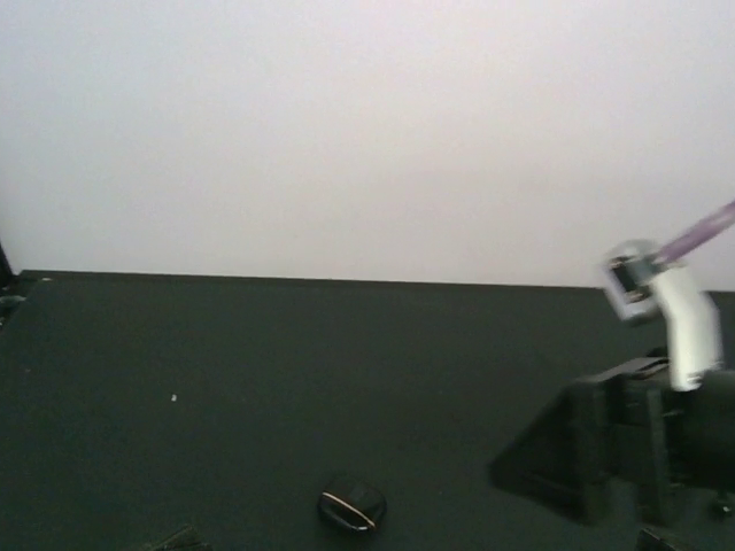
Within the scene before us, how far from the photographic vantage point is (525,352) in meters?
0.595

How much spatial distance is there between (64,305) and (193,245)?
0.153m

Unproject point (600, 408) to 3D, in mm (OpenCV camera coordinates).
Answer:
(104, 59, 212)

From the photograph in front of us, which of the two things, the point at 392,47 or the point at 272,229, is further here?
the point at 272,229

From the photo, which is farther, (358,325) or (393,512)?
(358,325)

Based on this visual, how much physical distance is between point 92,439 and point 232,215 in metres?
0.288

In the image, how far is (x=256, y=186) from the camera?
2.011 feet

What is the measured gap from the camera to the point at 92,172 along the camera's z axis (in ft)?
1.940

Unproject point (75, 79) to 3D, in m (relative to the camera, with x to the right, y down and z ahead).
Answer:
(-0.290, -0.196, 0.530)

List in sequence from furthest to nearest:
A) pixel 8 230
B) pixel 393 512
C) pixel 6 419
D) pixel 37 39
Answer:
pixel 8 230, pixel 37 39, pixel 6 419, pixel 393 512

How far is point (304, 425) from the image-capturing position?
49.0 cm

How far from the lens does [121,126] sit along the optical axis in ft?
1.840

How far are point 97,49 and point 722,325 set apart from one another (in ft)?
2.796

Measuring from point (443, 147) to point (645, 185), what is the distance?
0.293 m

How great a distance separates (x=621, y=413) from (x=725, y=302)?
68.1 cm

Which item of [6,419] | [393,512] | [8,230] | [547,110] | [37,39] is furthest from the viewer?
[8,230]

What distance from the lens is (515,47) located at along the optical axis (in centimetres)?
53.0

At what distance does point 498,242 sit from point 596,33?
0.923ft

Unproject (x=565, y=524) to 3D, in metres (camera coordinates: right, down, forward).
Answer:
(0.175, 0.220, 0.422)

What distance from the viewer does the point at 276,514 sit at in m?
0.417

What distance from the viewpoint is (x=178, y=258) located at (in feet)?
2.190

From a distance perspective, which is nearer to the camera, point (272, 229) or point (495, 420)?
point (495, 420)

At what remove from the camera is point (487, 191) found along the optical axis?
63.6cm
